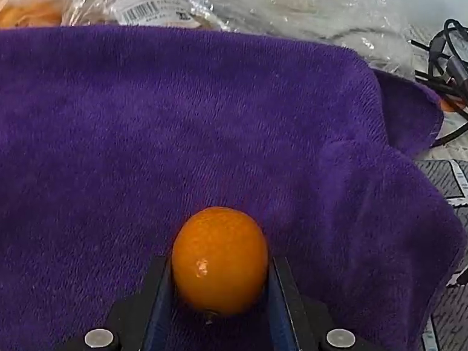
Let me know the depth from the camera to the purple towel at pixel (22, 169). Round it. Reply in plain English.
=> The z-distance from the camera to the purple towel at pixel (22, 169) is 0.17 m.
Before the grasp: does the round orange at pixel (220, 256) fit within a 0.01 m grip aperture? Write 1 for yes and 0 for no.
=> 0
